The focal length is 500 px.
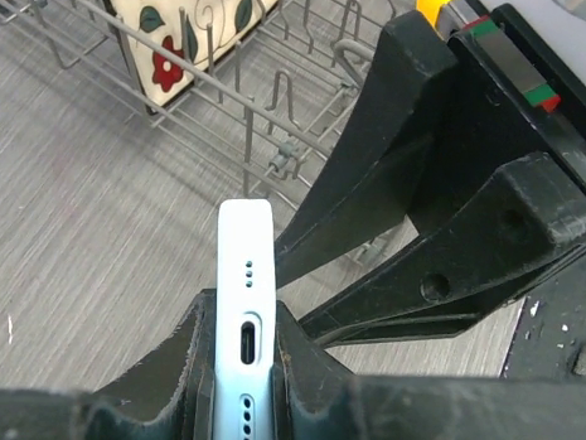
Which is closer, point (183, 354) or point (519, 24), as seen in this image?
point (183, 354)

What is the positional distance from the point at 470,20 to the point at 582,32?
1.25 inches

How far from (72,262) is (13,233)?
6.3 centimetres

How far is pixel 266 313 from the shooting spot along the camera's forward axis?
0.313 feet

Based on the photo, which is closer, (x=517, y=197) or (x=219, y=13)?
(x=517, y=197)

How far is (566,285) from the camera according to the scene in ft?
1.486

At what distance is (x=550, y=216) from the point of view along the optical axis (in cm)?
11.0

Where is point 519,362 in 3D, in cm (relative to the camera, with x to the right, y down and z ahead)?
(18.7, 11.8, 41.8)

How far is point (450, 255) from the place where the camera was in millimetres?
137

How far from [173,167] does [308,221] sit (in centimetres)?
31.7

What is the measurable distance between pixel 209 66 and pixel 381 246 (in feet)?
0.733

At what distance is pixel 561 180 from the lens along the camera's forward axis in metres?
0.114

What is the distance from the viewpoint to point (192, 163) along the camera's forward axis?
46.8 cm

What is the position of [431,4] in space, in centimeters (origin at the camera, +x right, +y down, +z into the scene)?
(11.9, -18.6, 44.6)

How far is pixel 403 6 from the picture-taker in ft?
1.857

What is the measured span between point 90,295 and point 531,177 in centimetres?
37.2

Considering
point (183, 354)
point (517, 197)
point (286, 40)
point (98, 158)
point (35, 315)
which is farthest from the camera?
point (286, 40)

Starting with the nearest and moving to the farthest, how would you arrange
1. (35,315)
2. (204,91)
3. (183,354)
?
1. (183,354)
2. (35,315)
3. (204,91)

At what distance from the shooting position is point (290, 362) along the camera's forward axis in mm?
92

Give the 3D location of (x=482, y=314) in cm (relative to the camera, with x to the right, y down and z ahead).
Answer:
(6.5, 3.3, 17.5)

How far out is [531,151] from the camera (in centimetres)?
12.4

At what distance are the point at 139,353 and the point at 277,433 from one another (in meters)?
0.335
